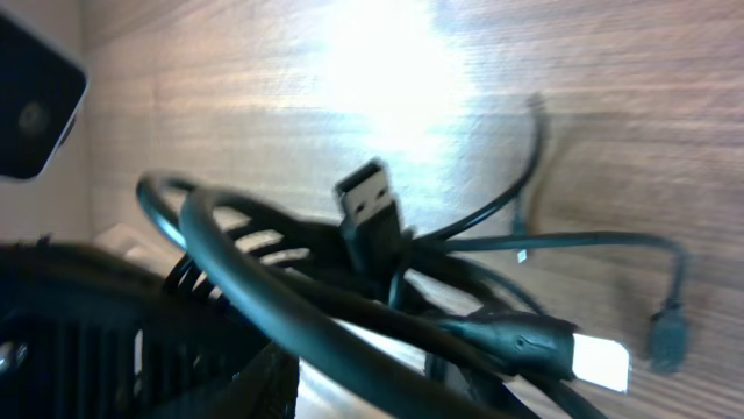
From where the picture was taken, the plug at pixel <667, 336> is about 7 inches away.
